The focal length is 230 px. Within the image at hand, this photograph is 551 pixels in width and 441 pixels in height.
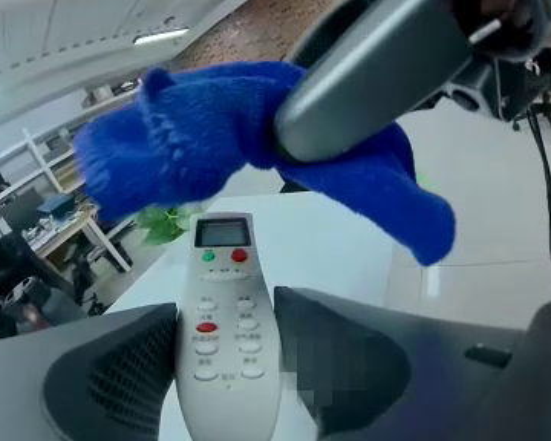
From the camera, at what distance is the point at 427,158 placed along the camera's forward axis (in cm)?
194.1

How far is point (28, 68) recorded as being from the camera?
1.52 metres

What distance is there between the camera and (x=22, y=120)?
2.30 metres

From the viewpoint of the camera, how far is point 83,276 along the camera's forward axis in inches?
51.21

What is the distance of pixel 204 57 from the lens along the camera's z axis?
4004mm

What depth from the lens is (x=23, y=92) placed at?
5.664 feet

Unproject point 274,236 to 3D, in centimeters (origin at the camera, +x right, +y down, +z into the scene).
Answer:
(-0.1, 3.8, 55.3)

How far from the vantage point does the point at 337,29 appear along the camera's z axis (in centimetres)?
11.3

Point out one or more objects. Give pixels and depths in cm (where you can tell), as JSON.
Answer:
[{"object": "blue cloth", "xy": [205, 138]}, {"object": "white remote control", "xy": [230, 326], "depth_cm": 7.4}]

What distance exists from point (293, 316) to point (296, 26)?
14.675 ft

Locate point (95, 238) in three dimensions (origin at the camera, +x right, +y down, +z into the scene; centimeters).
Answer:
(-230.8, 31.9, 247.2)

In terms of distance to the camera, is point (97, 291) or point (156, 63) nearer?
point (97, 291)

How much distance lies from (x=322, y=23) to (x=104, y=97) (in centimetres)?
371.2

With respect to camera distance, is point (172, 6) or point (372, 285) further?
point (172, 6)

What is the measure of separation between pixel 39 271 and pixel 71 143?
2.36 metres

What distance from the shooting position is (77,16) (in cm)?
143.6

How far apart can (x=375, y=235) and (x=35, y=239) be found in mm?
2761

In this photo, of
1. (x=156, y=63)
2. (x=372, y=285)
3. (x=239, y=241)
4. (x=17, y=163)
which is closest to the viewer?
(x=239, y=241)
